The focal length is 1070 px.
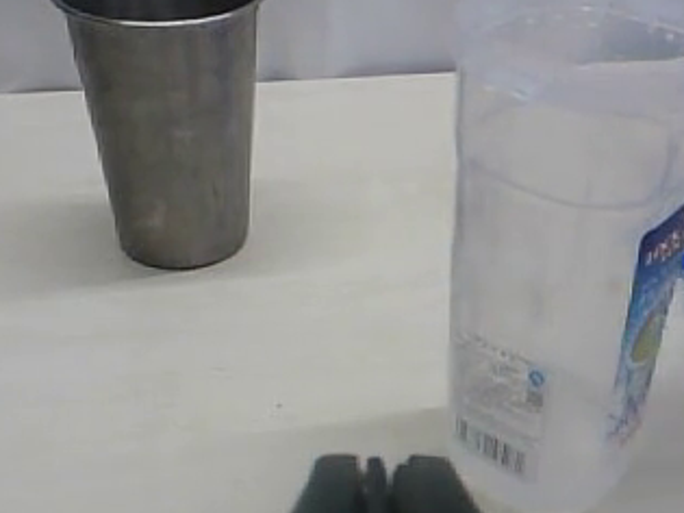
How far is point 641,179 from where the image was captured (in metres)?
0.275

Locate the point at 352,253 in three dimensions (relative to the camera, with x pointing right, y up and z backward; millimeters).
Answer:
(5, 2, -512)

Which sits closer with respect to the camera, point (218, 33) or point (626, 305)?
point (626, 305)

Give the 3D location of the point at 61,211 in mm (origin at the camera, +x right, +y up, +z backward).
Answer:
(-140, 22, -547)

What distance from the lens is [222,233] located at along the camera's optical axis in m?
0.497

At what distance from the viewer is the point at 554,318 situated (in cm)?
30.8

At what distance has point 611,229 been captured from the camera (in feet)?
0.930

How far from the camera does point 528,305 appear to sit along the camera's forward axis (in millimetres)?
310

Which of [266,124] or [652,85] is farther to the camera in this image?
[266,124]

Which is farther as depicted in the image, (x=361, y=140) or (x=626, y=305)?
(x=361, y=140)

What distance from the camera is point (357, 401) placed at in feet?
1.368

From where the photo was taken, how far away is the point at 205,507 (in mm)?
369

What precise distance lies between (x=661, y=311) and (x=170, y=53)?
221 millimetres

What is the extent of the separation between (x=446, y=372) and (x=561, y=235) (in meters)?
0.152

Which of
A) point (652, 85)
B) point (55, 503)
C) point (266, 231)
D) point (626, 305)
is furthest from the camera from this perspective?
point (266, 231)

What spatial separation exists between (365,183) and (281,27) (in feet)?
0.504

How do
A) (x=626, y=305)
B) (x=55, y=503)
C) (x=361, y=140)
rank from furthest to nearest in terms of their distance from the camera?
(x=361, y=140)
(x=55, y=503)
(x=626, y=305)

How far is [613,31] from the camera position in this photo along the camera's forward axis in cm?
28.9

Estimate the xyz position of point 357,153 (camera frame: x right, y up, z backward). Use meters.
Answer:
(0.009, 0.058, -0.605)

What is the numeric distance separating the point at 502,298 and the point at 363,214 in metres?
0.237

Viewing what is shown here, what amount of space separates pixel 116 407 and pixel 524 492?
0.527 feet

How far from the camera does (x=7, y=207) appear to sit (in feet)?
1.807

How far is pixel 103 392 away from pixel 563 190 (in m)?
0.220
